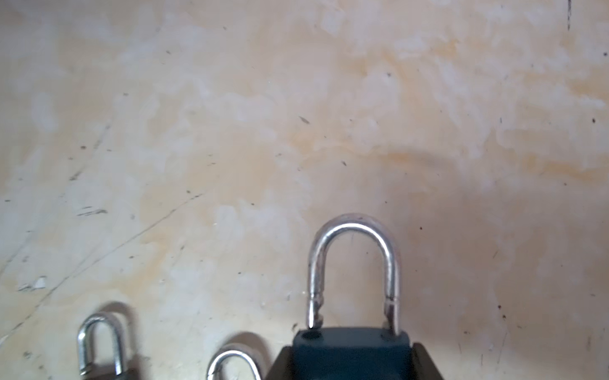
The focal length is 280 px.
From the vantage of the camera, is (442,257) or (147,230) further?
(147,230)

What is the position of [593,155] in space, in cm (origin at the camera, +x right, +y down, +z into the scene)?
(17.1, -1.9, 14.4)

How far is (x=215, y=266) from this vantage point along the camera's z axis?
0.165m

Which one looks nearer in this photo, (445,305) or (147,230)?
(445,305)

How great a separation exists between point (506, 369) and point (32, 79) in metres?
0.316

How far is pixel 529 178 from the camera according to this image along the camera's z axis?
0.147 metres

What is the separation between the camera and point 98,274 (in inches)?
6.86

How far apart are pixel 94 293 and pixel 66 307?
0.016 metres

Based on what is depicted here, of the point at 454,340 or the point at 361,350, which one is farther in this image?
the point at 454,340

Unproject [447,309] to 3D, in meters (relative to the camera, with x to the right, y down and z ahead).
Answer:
(0.079, 0.061, 0.142)

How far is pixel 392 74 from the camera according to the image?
16.9cm

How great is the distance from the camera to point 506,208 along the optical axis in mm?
146

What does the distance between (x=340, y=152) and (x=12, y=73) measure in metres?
0.203

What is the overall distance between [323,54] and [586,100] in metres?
0.162

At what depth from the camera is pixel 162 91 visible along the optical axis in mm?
187

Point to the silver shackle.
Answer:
(352, 258)

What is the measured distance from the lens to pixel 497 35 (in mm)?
164

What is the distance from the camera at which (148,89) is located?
0.189m
